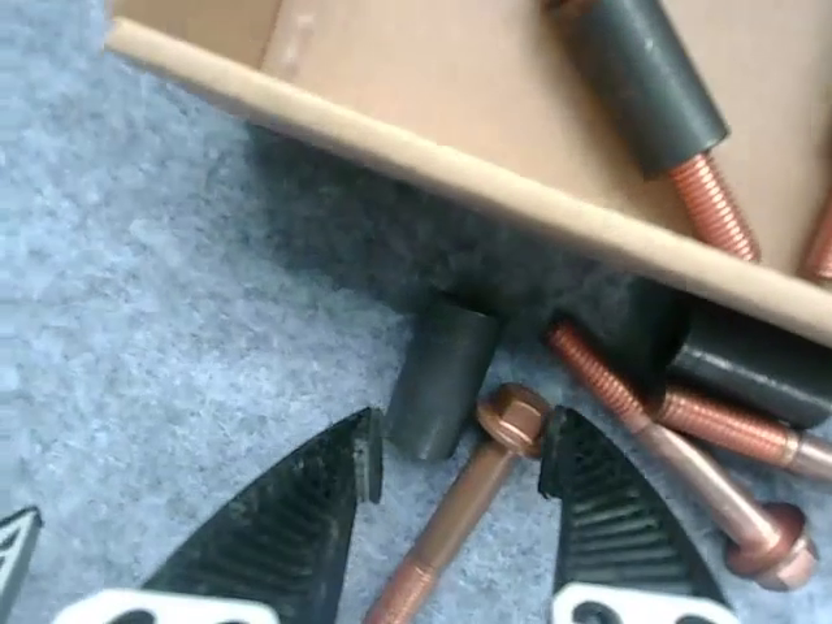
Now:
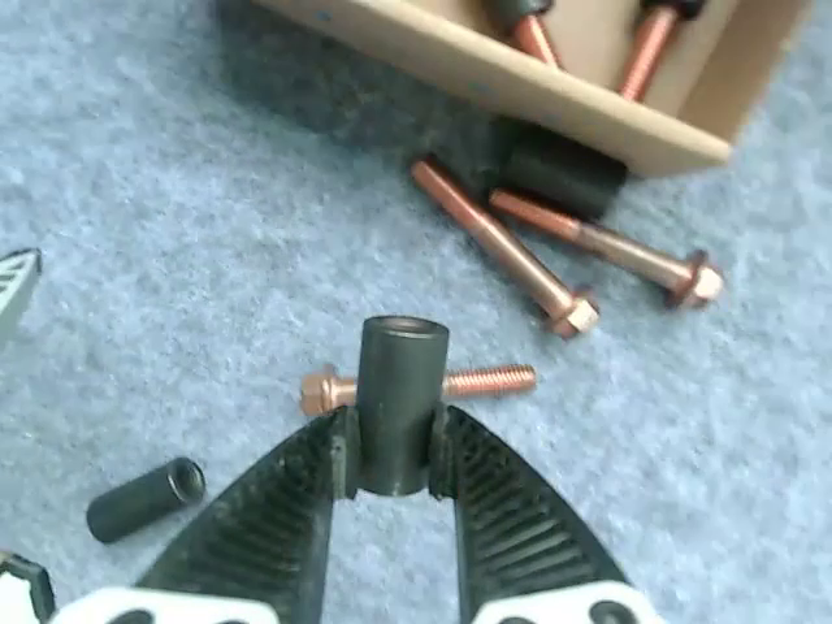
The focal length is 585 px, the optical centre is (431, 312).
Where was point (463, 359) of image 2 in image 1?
hidden
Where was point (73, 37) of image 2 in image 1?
[75, 195]
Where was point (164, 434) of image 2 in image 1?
out of view
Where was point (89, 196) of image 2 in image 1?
[103, 395]
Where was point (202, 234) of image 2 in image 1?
[250, 443]
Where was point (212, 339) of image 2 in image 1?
hidden
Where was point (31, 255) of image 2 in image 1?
[29, 515]
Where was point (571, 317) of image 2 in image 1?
[785, 572]
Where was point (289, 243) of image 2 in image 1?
hidden
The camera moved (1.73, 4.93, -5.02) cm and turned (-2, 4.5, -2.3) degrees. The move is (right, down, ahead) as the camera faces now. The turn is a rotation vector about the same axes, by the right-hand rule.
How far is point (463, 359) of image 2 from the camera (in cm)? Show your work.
Match in image 1: hidden, so can't triangulate
Depth ~ 19.3 cm
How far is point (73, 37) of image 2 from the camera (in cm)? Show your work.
Match in image 1: (75, 195)
Lens distortion: small
Corrected for the turn = (75, 195) rotated by (2, -4.5, 2.3) degrees = (11, 151)
Disparity in y = 151 - 37 = 114 px
Pixels from centre = 151 - 312 = -161 px
Depth = (focal length * move down - pixels from centre * move ahead) / disparity = (585 * 4.93 - (-161) * (-5.02)) / 114 = (2884.05 - 808.22) / 114 = 2075.83 / 114 = 18.2 cm
